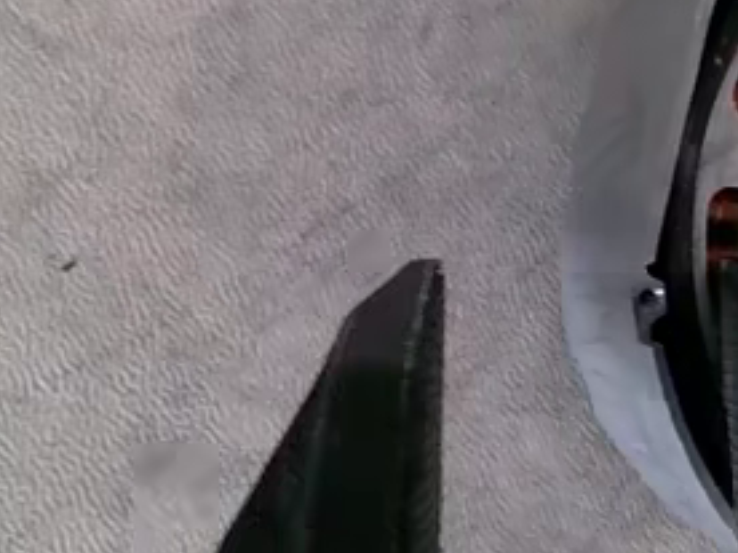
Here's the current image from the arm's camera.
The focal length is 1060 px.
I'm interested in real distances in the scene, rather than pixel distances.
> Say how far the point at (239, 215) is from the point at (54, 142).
2.2 centimetres.
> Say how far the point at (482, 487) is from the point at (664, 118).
5.4 centimetres.
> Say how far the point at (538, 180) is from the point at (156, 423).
5.5 centimetres.
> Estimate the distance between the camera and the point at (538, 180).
13.3 centimetres.
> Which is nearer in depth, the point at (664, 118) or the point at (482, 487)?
The point at (664, 118).
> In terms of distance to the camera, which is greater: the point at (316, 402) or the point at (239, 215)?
The point at (239, 215).
